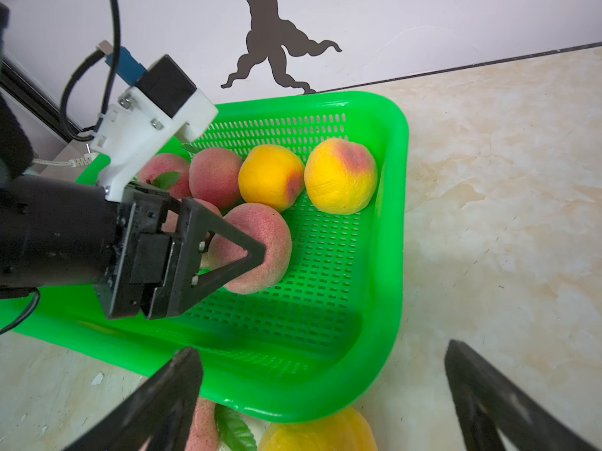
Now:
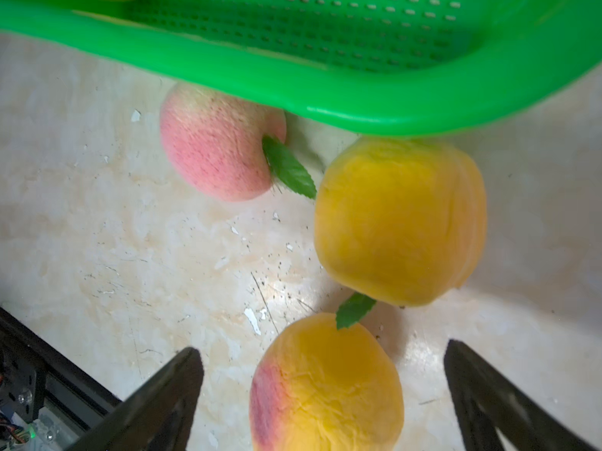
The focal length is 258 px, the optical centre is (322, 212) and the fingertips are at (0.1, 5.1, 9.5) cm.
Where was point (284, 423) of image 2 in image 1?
out of view
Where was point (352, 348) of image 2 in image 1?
out of view
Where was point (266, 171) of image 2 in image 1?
[214, 438]
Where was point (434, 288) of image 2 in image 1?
out of view
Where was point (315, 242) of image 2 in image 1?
out of view
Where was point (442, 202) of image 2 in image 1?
out of view
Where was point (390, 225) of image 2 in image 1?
out of view
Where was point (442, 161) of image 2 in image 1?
[332, 427]
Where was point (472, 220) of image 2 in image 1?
out of view
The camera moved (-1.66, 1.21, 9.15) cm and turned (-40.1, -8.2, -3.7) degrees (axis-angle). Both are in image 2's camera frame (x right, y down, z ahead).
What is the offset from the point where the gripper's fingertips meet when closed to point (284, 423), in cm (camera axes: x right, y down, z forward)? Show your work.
Same point in image 1: out of view, so can't triangulate
Estimated depth ≈ 11.1 cm
Right of the camera ≈ -1.6 cm
Down from the camera ≈ 8.5 cm
From the fingertips = (right, down, depth) − fingertips = (-1.6, 8.5, 11.1) − (0.1, 5.1, 9.5) = (-1.7, 3.4, 1.6) cm
Between the fingers? no
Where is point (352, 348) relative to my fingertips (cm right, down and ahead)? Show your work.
Same point in image 1: out of view, so can't triangulate
Estimated depth ≈ 12.3 cm
Right of the camera ≈ 1.4 cm
Down from the camera ≈ 6.0 cm
From the fingertips = (right, down, depth) − fingertips = (1.4, 6.0, 12.3) − (0.1, 5.1, 9.5) = (1.3, 0.9, 2.8) cm
Between the fingers? no
